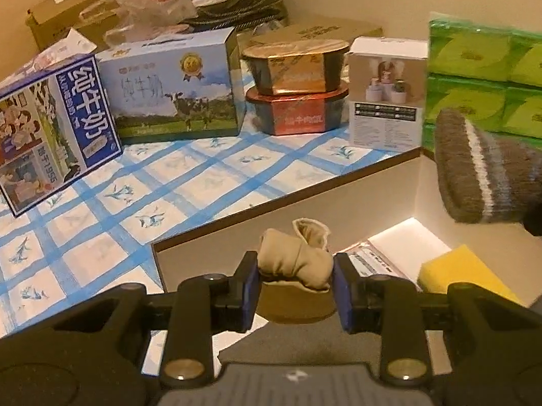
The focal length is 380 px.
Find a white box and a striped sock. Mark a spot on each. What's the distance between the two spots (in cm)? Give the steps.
White box: pixel (386, 98), depth ~ 62.6 cm
Striped sock: pixel (485, 170), depth ~ 17.4 cm
Gap across the image ~ 13.2 cm
Depth gap = 62.6 - 17.4 = 45.2 cm
Total distance = sqrt(gap across the image**2 + depth gap**2) = sqrt(13.2**2 + 45.2**2) = 47.1 cm
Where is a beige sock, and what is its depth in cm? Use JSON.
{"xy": [292, 260], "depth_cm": 13.6}
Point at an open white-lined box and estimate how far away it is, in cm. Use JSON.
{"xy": [240, 236], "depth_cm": 38.4}
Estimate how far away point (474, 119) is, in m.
0.552
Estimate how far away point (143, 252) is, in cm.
49.3
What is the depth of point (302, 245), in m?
0.144
